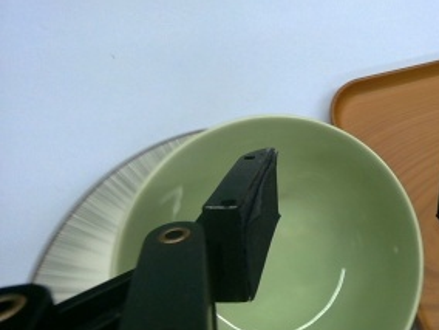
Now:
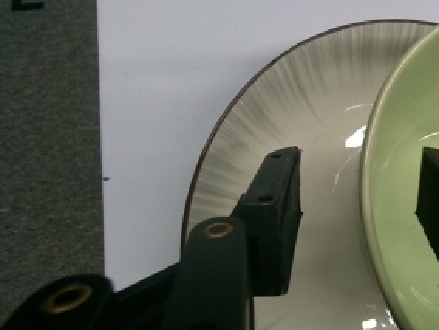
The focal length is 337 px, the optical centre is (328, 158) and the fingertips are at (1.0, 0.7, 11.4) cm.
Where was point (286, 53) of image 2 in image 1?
[115, 171]
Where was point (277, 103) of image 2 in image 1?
[115, 208]
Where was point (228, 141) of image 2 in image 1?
[65, 247]
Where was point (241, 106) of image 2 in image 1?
[76, 218]
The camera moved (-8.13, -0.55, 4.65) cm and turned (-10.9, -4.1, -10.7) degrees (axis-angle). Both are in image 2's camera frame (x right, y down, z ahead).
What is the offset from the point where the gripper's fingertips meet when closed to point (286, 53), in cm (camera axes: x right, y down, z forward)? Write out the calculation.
Match in image 1: (115, 171)
Lens distortion: small
Without the rotation = (115, 171) rotated by (10.9, 4.1, 10.7) degrees = (150, 71)
Disparity in x = 150 - 286 = -136 px
Pixels from centre = 150 - 328 = -178 px
Depth = (focal length · move right - pixels from centre · move ahead) / disparity = (337 · (-8.13) - (-178) · 4.65) / (-136) = (-2739.81 - (-827.7)) / (-136) = -1912.11 / (-136) = 14.1 cm
Right of the camera = (x - centre x) · depth / focal length = (286 - 328) · 14.1 / 337 = -1.8 cm
Down from the camera = (y - centre y) · depth / focal length = (53 - 158) · 14.1 / 337 = -4.4 cm
Offset = (right, down, depth) - fingertips = (-1.8, -4.4, 14.1) - (1.0, 0.7, 11.4) = (-2.8, -5.1, 2.7) cm
If I closed now, would that point be between the fingertips? no
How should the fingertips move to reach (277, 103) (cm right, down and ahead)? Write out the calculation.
Match in image 1: (115, 208)
Lens distortion: small
Without the rotation = (115, 208) rotated by (10.9, 4.1, 10.7) degrees = (148, 107)
Disparity in x = 148 - 277 = -129 px
Pixels from centre = 148 - 328 = -180 px
Depth = (focal length · move right - pixels from centre · move ahead) / disparity = (337 · (-8.13) - (-180) · 4.65) / (-129) = (-2739.81 - (-837)) / (-129) = -1902.81 / (-129) = 14.8 cm
Right of the camera = (x - centre x) · depth / focal length = (277 - 328) · 14.8 / 337 = -2.2 cm
Down from the camera = (y - centre y) · depth / focal length = (103 - 158) · 14.8 / 337 = -2.4 cm
Offset = (right, down, depth) - fingertips = (-2.2, -2.4, 14.8) - (1.0, 0.7, 11.4) = (-3.2, -3.1, 3.4) cm
If I closed now, would that point be between the fingertips? no
